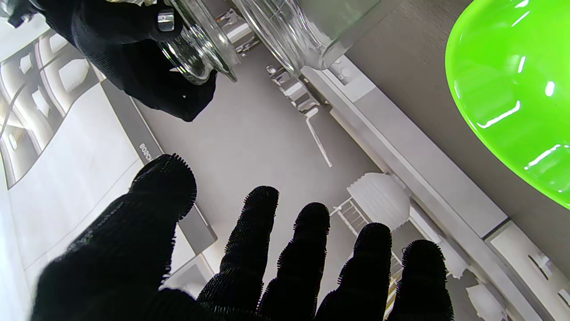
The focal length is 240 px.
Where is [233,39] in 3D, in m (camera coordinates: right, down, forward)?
(-0.107, -0.313, 0.583)

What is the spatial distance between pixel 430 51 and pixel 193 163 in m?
0.444

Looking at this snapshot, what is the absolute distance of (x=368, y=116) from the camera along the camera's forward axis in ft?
1.564

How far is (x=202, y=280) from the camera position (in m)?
0.455

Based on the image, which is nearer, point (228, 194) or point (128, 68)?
point (128, 68)

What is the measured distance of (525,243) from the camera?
38.3 centimetres

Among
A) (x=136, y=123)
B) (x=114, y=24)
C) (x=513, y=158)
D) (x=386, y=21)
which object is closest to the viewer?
(x=114, y=24)

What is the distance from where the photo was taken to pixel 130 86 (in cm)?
22.8

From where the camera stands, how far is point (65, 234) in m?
0.583

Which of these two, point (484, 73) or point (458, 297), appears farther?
point (458, 297)

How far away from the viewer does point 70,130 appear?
1.998 ft

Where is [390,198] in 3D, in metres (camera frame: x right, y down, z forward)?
(0.200, 0.049, 0.433)

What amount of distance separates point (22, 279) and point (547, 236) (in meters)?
1.051

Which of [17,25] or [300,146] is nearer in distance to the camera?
[17,25]

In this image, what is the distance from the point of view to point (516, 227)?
0.390m

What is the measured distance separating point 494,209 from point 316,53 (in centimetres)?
41.9

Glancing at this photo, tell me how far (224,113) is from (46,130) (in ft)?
1.708

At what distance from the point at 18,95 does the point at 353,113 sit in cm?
91.3

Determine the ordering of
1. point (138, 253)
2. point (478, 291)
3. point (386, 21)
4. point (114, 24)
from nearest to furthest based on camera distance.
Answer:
point (138, 253) → point (114, 24) → point (386, 21) → point (478, 291)

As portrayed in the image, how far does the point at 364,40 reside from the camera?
394 millimetres

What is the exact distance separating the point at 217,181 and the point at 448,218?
428mm

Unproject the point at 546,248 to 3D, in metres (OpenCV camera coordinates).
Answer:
(0.403, 0.117, 0.357)

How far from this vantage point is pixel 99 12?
0.174m
